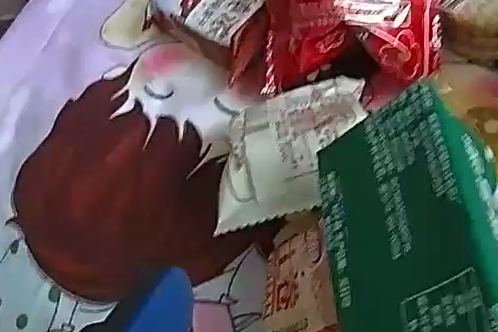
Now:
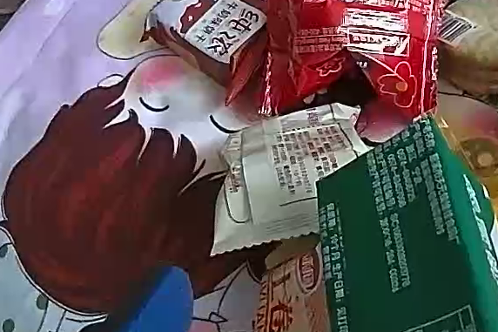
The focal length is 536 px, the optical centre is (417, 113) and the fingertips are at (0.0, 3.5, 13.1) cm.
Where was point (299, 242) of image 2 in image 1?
[304, 217]
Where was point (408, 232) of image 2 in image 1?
[408, 196]
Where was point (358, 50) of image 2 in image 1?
[357, 22]
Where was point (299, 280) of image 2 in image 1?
[304, 255]
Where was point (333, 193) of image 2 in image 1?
[333, 162]
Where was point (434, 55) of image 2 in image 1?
[436, 23]
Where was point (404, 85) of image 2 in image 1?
[406, 55]
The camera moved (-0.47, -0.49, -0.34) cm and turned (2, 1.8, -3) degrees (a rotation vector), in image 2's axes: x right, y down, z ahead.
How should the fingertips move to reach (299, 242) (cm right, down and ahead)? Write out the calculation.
Match in image 1: (304, 217)
Lens distortion: small
Without the rotation = (304, 217) rotated by (-2, -1.8, 3) degrees = (280, 231)
Disparity in x = 280 − 299 = -19 px
Pixels from centre = 280 − 417 = -137 px
Depth = (focal length × move right − pixels from centre × move ahead) / disparity = (536 × (-0.47) − (-137) × (-0.34)) / (-19) = (-251.92 − 46.58) / (-19) = -298.5 / (-19) = 15.7 cm
Right of the camera ≈ -3.6 cm
Down from the camera ≈ 3.9 cm
From the fingertips = (right, down, depth) − fingertips = (-3.6, 3.9, 15.7) − (0.0, 3.5, 13.1) = (-3.6, 0.4, 2.6) cm
Between the fingers? no
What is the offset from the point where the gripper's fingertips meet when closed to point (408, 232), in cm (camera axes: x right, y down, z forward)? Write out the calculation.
Match in image 1: (408, 196)
Lens distortion: small
Without the rotation = (408, 196) rotated by (-2, -1.8, 3) degrees = (386, 214)
Disparity in x = 386 − 408 = -22 px
Pixels from centre = 386 − 417 = -31 px
Depth = (focal length × move right − pixels from centre × move ahead) / disparity = (536 × (-0.47) − (-31) × (-0.34)) / (-22) = (-251.92 − 10.54) / (-22) = -262.46 / (-22) = 11.9 cm
Right of the camera = (x − centre x) × depth / focal length = (408 − 417) × 11.9 / 536 = -0.2 cm
Down from the camera = (y − centre y) × depth / focal length = (232 − 113) × 11.9 / 536 = 2.6 cm
From the fingertips = (right, down, depth) − fingertips = (-0.2, 2.6, 11.9) − (0.0, 3.5, 13.1) = (-0.2, -0.9, -1.2) cm
Between the fingers? maybe
